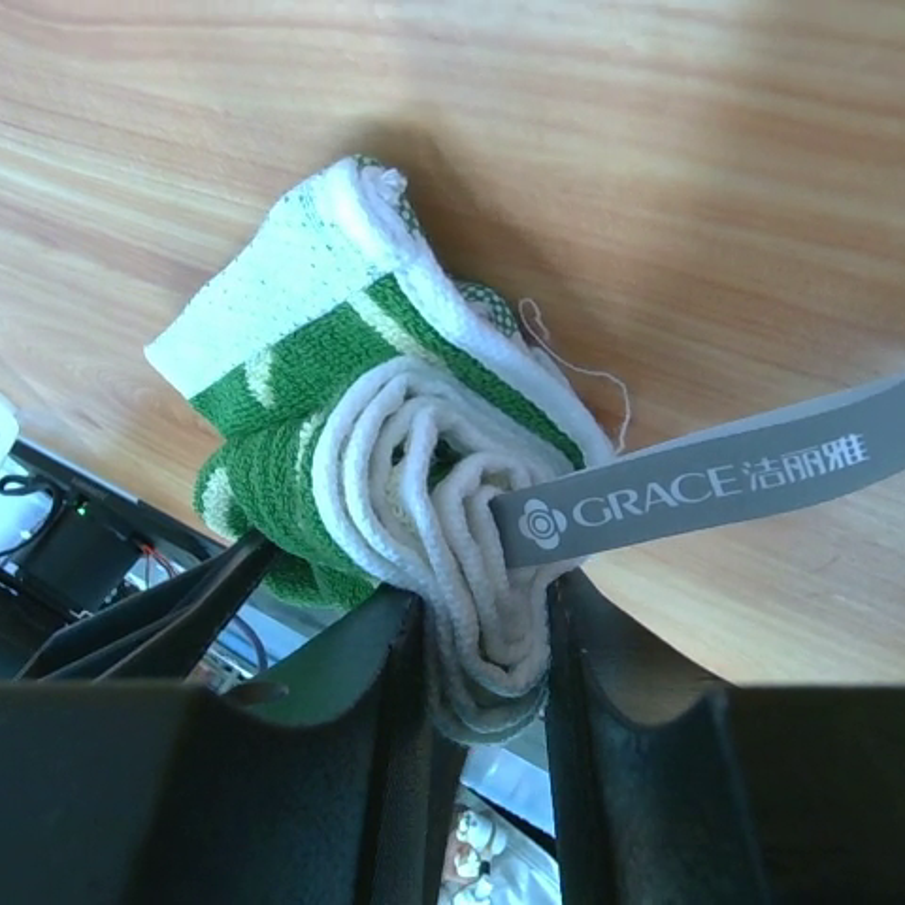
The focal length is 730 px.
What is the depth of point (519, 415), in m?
0.118
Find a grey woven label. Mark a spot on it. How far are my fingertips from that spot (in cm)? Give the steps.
Where the fingertips would meet: pixel (491, 549), depth ≈ 14.9 cm
Grey woven label: pixel (713, 494), depth ≈ 9.9 cm
Ahead = object depth - fingertip depth = 9.9 - 14.9 = -5.0 cm
Right of the fingertips ≈ 3.0 cm
Down from the fingertips ≈ -1.4 cm
Distance = √(ahead² + right² + down²) = √((-5.0)² + 3.0² + (-1.4)²) = 6.0 cm
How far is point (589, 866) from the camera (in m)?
0.065
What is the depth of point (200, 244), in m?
0.154
